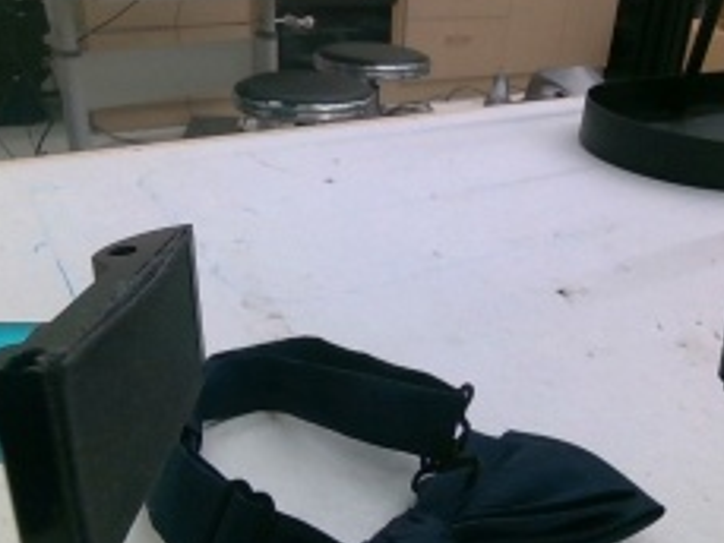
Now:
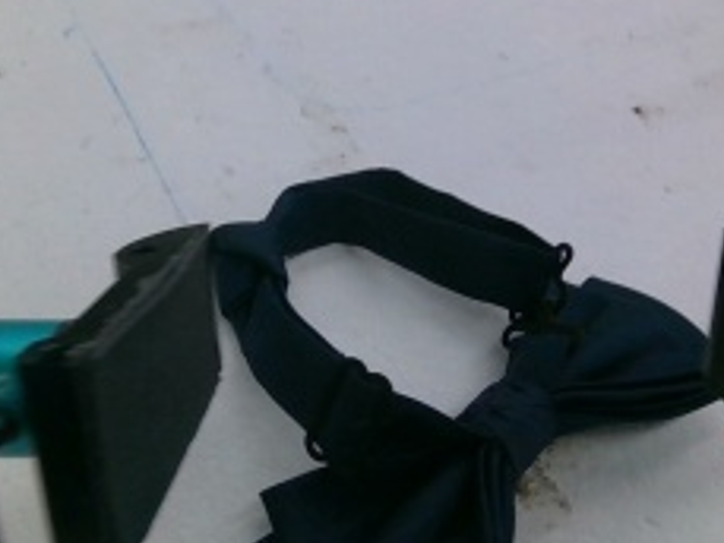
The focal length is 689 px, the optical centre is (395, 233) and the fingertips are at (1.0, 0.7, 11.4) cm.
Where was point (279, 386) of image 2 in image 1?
[175, 532]
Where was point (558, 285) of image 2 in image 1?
[463, 424]
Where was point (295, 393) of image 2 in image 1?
[186, 533]
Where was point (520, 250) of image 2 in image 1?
[427, 394]
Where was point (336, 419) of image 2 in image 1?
out of view
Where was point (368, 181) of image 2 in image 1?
[290, 347]
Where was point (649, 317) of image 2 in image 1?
[562, 457]
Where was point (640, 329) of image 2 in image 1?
[552, 467]
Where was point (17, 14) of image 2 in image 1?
out of view
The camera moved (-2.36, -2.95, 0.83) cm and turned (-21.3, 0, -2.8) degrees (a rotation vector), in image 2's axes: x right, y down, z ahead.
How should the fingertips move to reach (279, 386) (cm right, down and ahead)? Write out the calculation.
Same point in image 1: (175, 532)
Lens distortion: small
Without the rotation = (175, 532) rotated by (21.3, 0, 2.8) degrees = (185, 249)
Parallax in y = 249 - 386 = -137 px
Pixels from centre = 249 - 233 = 16 px
Depth = (focal length * move down - pixels from centre * move ahead) / parallax = (689 * (-2.95) - 16 * 0.83) / (-137) = (-2032.55 - 13.28) / (-137) = -2045.83 / (-137) = 14.9 cm
Right of the camera = (x - centre x) * depth / focal length = (279 - 395) * 14.9 / 689 = -2.5 cm
Down from the camera = (y - centre y) * depth / focal length = (386 - 233) * 14.9 / 689 = 3.3 cm
From the fingertips = (right, down, depth) - fingertips = (-2.5, 3.3, 14.9) - (1.0, 0.7, 11.4) = (-3.5, 2.6, 3.5) cm
Between the fingers? no
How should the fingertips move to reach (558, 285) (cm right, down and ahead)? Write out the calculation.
Same point in image 1: (463, 424)
Lens distortion: small
Without the rotation = (463, 424) rotated by (21.3, 0, 2.8) degrees = (458, 166)
Parallax in y = 166 - 285 = -119 px
Pixels from centre = 166 - 233 = -67 px
Depth = (focal length * move down - pixels from centre * move ahead) / parallax = (689 * (-2.95) - (-67) * 0.83) / (-119) = (-2032.55 - (-55.61)) / (-119) = -1976.94 / (-119) = 16.6 cm
Right of the camera = (x - centre x) * depth / focal length = (558 - 395) * 16.6 / 689 = 3.9 cm
Down from the camera = (y - centre y) * depth / focal length = (285 - 233) * 16.6 / 689 = 1.3 cm
From the fingertips = (right, down, depth) - fingertips = (3.9, 1.3, 16.6) - (1.0, 0.7, 11.4) = (2.9, 0.6, 5.2) cm
Between the fingers? no
